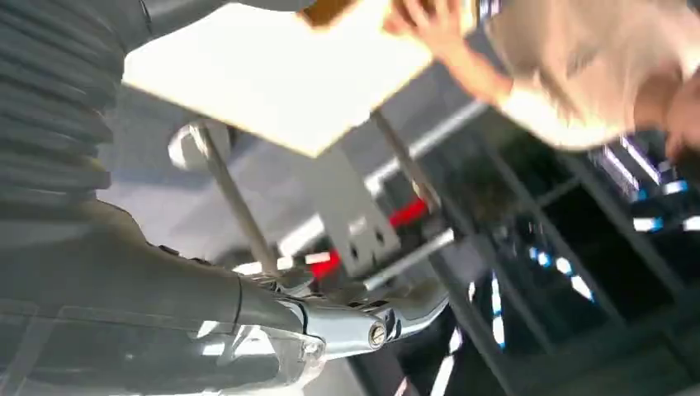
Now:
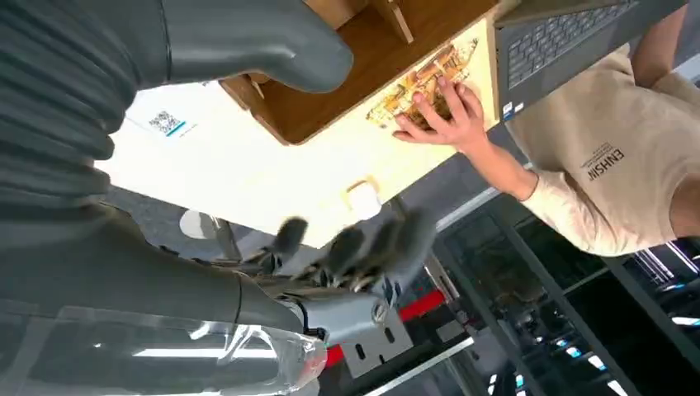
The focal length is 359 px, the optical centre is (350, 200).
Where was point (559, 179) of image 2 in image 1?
[533, 81]
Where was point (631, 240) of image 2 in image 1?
[599, 130]
